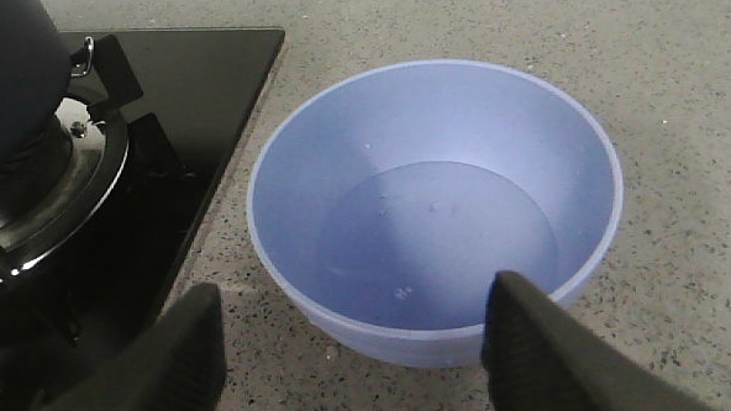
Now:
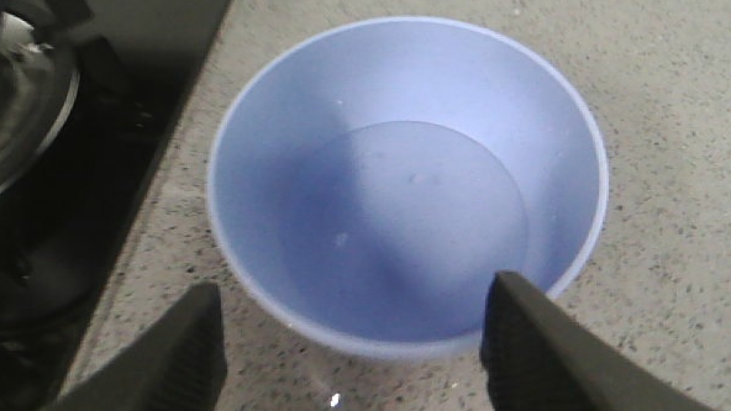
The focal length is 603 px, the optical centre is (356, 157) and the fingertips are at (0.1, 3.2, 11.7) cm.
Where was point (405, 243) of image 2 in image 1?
[437, 272]
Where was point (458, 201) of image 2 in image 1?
[486, 231]
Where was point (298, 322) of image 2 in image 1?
[335, 321]
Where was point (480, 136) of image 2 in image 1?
[503, 169]
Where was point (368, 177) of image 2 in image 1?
[398, 213]
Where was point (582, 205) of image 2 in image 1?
[602, 216]
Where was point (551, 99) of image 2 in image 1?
[563, 120]
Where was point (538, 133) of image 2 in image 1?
[557, 158]
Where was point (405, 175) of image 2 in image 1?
[434, 210]
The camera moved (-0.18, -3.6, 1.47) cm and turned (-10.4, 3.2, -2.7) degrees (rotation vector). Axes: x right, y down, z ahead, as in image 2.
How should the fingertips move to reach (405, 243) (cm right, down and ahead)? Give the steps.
In image 1: (437, 272)
Lens distortion: small
Without the rotation = (437, 272) rotated by (10.4, -3.2, 2.7) degrees = (399, 164)
Disparity in y = 164 - 243 = -79 px
Pixels from centre = 164 - 157 = 7 px
Depth = (focal length * move down - pixels from centre * move ahead) / disparity = (603 * (-3.6) - 7 * 1.47) / (-79) = (-2170.8 - 10.29) / (-79) = -2181.09 / (-79) = 27.6 cm
Right of the camera = (x - centre x) * depth / focal length = (405 - 356) * 27.6 / 603 = 2.2 cm
Down from the camera = (y - centre y) * depth / focal length = (243 - 157) * 27.6 / 603 = 3.9 cm
From the fingertips = (right, down, depth) - fingertips = (2.2, 3.9, 27.6) - (0.1, 3.2, 11.7) = (2.1, 0.7, 15.9) cm
Between the fingers? no
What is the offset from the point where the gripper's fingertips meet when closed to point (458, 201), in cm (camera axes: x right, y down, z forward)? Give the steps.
In image 1: (486, 231)
Lens distortion: small
Without the rotation = (486, 231) rotated by (10.4, -3.2, 2.7) degrees = (449, 126)
Disparity in y = 126 - 201 = -75 px
Pixels from centre = 126 - 157 = -31 px
Depth = (focal length * move down - pixels from centre * move ahead) / disparity = (603 * (-3.6) - (-31) * 1.47) / (-75) = (-2170.8 - (-45.57)) / (-75) = -2125.23 / (-75) = 28.3 cm
Right of the camera = (x - centre x) * depth / focal length = (458 - 356) * 28.3 / 603 = 4.8 cm
Down from the camera = (y - centre y) * depth / focal length = (201 - 157) * 28.3 / 603 = 2.1 cm
From the fingertips = (right, down, depth) - fingertips = (4.8, 2.1, 28.3) - (0.1, 3.2, 11.7) = (4.7, -1.1, 16.6) cm
Between the fingers? no
